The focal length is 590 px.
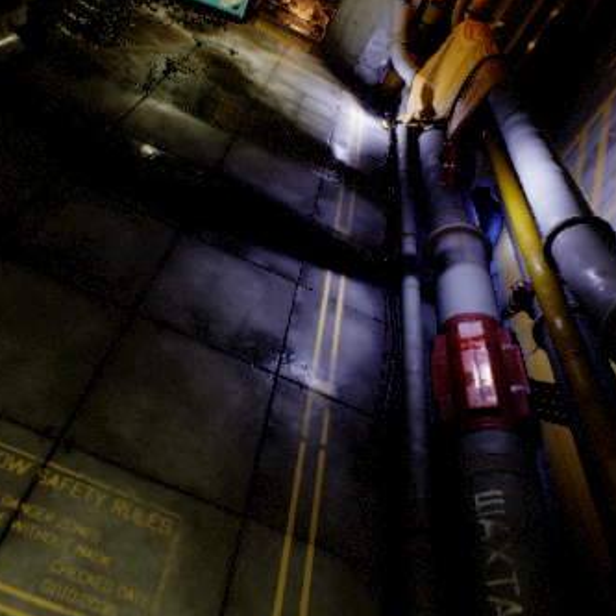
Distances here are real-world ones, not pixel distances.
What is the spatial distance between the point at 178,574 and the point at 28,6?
330 inches

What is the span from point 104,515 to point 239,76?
28.6ft

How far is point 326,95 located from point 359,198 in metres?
3.88

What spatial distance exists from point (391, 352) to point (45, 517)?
396 cm

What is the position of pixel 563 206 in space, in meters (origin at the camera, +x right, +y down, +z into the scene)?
(2.47, -1.02, 5.79)

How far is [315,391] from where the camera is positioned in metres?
5.98

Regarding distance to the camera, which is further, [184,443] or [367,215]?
[367,215]

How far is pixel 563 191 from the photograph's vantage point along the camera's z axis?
599cm

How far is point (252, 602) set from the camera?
434cm

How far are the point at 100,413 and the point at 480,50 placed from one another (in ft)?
29.9

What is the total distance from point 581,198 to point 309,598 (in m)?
4.37

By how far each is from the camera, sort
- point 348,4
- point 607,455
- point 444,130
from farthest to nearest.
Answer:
point 348,4, point 444,130, point 607,455

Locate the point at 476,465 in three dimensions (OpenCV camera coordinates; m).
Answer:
(1.43, 1.31, 5.38)

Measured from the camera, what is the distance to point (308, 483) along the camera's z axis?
17.1 feet

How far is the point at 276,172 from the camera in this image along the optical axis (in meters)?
8.72

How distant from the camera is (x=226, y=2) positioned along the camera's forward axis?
12455mm

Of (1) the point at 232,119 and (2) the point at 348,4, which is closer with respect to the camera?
(1) the point at 232,119

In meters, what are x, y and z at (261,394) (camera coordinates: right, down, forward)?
(-0.45, 0.77, 5.63)

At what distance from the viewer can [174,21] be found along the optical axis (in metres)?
11.3

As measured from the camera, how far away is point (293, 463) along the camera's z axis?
17.3ft

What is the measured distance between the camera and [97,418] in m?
4.71

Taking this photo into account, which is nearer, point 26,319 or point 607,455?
point 607,455

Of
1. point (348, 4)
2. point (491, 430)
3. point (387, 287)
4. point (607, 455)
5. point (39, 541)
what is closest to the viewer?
point (39, 541)
